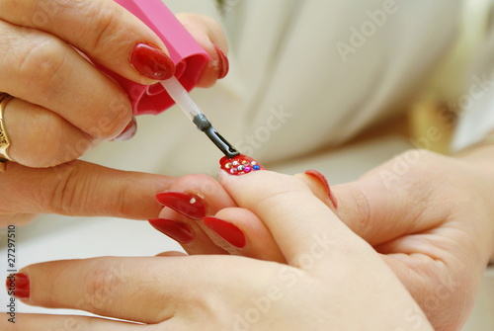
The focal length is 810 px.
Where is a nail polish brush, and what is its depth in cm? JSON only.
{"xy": [197, 116], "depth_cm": 24.6}
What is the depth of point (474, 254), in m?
0.268
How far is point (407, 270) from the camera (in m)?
0.251
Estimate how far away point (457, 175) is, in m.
0.285
